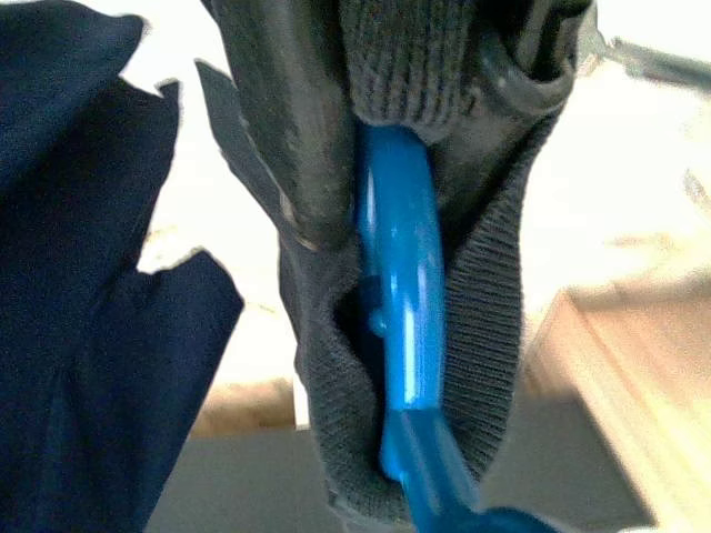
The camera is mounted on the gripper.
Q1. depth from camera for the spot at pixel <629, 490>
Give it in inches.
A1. 36.4 inches

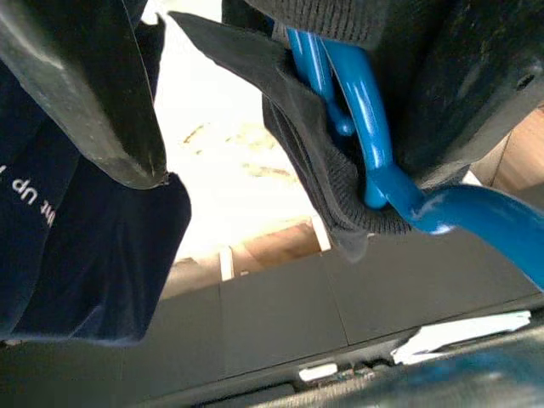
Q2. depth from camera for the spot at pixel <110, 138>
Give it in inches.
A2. 2.7 inches

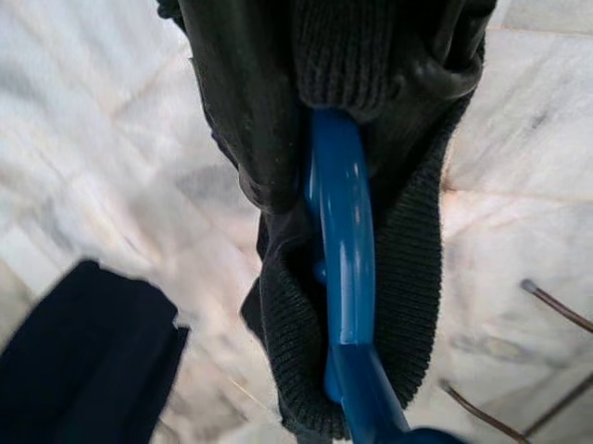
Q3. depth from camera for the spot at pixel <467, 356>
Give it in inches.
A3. 41.6 inches

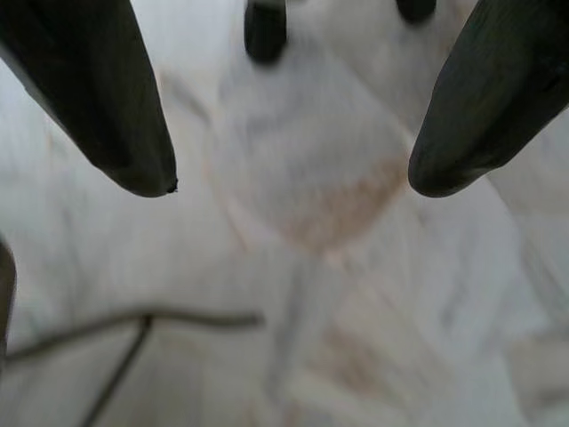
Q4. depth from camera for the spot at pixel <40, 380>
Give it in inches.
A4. 30.8 inches

